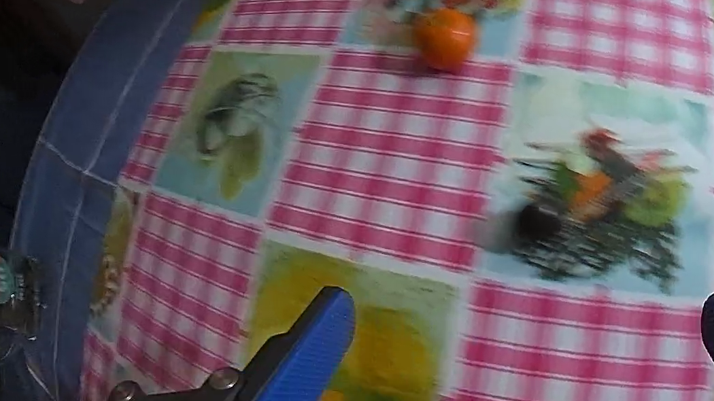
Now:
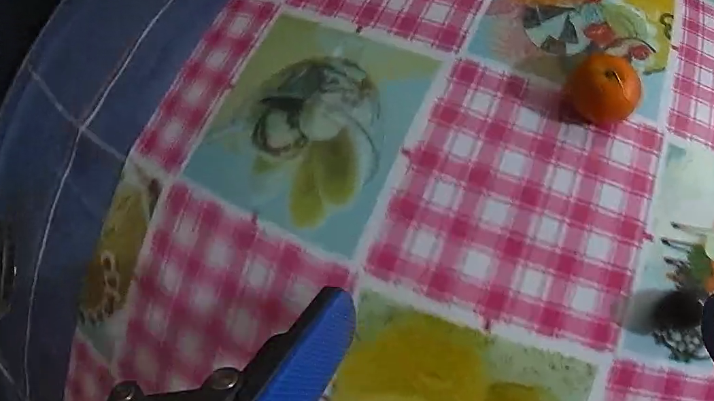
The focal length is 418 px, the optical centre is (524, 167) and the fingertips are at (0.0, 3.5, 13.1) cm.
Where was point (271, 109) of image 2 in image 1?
[209, 123]
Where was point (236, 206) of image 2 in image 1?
[187, 197]
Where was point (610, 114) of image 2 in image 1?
[448, 59]
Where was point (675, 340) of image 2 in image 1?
[539, 258]
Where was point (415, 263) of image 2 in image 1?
[303, 214]
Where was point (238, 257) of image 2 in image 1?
[188, 235]
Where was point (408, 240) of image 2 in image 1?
[297, 197]
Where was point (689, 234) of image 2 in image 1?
[548, 151]
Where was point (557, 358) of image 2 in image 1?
[419, 282]
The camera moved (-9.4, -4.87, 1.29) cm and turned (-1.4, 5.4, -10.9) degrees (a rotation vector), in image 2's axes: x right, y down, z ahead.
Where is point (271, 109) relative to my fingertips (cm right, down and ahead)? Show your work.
In image 1: (209, 123)
Lens distortion: too large to triangulate
Depth: about 19.4 cm
Right of the camera: about -13.6 cm
Down from the camera: about -3.1 cm
From the fingertips = (right, down, depth) - fingertips = (-13.6, -3.1, 19.4) - (0.0, 3.5, 13.1) = (-13.6, -6.6, 6.3) cm
Would closing now pinch that exact spot? no
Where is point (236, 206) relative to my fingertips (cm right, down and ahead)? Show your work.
In image 1: (187, 197)
Lens distortion: too large to triangulate
Depth: about 17.3 cm
Right of the camera: about -14.4 cm
Down from the camera: about 2.0 cm
From the fingertips = (right, down, depth) - fingertips = (-14.4, 2.0, 17.3) - (0.0, 3.5, 13.1) = (-14.4, -1.5, 4.2) cm
Would closing now pinch that exact spot? no
